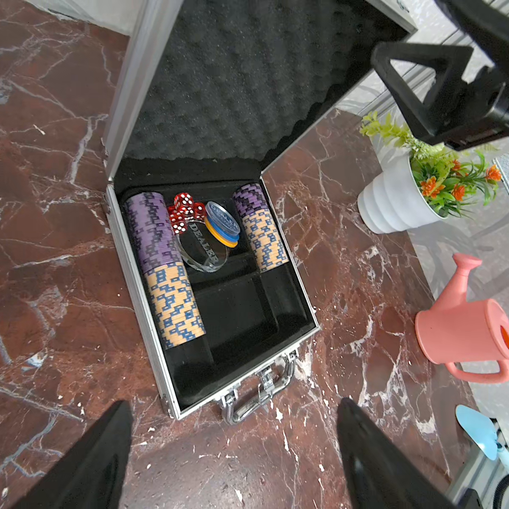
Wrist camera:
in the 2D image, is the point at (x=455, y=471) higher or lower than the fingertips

In the 2D image, the point at (x=455, y=471) appears lower than the fingertips.

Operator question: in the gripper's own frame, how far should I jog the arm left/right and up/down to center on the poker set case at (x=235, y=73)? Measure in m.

Aligning the claw with the poker set case at (x=235, y=73) in the gripper frame takes 0.003 m to the right and 0.105 m up.

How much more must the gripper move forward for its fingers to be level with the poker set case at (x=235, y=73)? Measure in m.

The poker set case at (x=235, y=73) is 0.197 m ahead.

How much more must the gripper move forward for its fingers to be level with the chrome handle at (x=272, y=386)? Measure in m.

The chrome handle at (x=272, y=386) is 0.157 m ahead.

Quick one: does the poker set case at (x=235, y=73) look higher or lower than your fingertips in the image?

In the image, the poker set case at (x=235, y=73) appears higher than the fingertips.

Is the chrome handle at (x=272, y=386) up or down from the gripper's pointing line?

For pointing at the chrome handle at (x=272, y=386), the required vertical shift in the end effector's frame is down.

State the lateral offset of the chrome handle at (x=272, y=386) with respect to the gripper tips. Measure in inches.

1.7 in to the right to line up with the chrome handle at (x=272, y=386).

